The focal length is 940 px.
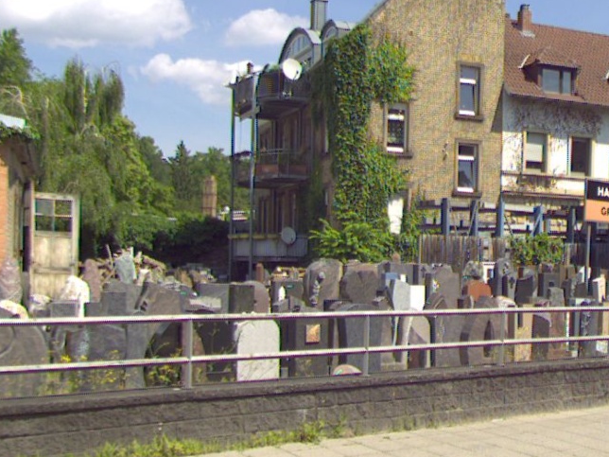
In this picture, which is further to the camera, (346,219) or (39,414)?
(346,219)

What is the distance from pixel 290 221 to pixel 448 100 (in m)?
9.76

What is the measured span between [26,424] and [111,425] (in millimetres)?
525

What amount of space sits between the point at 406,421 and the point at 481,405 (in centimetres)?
85

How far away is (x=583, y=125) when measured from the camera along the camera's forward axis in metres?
40.0

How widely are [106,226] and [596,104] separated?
23.1m

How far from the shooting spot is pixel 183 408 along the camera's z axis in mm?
6368

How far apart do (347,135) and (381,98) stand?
2.16m

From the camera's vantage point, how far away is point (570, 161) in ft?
141

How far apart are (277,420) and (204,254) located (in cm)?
4218

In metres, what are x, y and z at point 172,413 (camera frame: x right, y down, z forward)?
(-0.86, 1.18, 6.34)

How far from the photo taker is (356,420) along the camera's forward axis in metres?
7.13

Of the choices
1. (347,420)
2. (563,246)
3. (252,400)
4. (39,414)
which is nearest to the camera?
(39,414)

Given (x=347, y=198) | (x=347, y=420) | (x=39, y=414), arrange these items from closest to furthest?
(x=39, y=414) < (x=347, y=420) < (x=347, y=198)

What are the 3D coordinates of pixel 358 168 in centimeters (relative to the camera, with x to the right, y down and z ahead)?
(217, -222, 3672)

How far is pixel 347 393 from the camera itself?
7.08 metres

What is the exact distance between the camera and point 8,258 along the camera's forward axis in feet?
57.6

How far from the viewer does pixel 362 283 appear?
1448 cm

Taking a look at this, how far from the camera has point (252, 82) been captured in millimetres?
40889

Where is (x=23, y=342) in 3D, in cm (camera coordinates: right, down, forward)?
(-248, 99, 882)

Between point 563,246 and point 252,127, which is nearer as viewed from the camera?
point 563,246

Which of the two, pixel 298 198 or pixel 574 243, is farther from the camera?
pixel 298 198

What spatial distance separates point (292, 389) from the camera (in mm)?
6845
